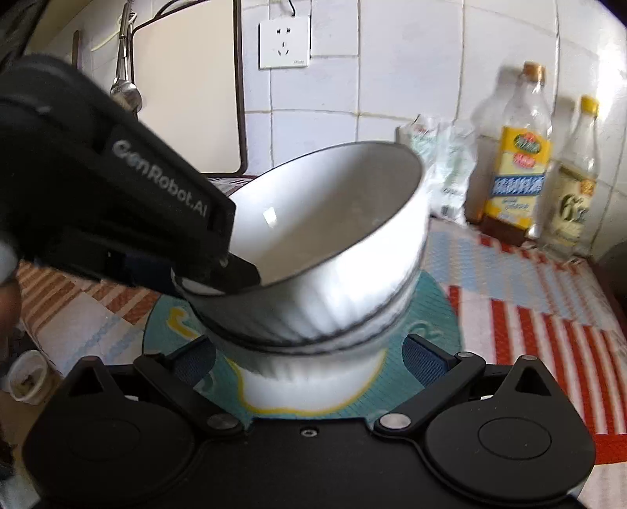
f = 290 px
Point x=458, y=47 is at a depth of 27.1 centimetres.
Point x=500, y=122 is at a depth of 30.8 centimetres.
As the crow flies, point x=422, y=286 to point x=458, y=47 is 34.5 centimetres.
